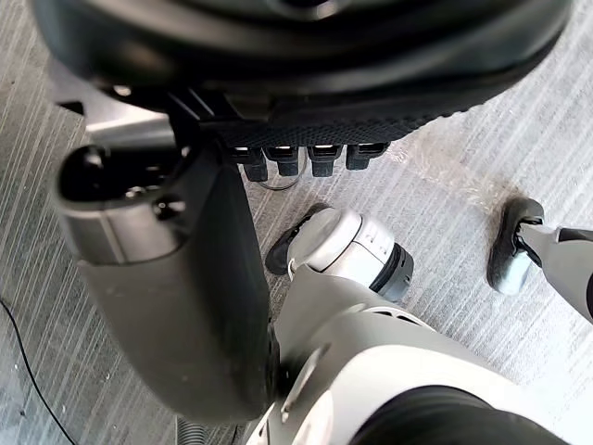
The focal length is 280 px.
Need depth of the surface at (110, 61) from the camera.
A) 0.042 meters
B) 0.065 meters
A)
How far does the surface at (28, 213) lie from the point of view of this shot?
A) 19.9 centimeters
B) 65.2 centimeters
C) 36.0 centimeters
B)
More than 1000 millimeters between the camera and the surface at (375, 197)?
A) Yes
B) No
B)
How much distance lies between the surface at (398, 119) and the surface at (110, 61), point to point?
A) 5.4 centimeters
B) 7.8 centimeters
A)
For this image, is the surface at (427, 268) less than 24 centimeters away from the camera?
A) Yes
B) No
B)
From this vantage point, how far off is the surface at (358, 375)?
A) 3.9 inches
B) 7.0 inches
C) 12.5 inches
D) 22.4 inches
A)
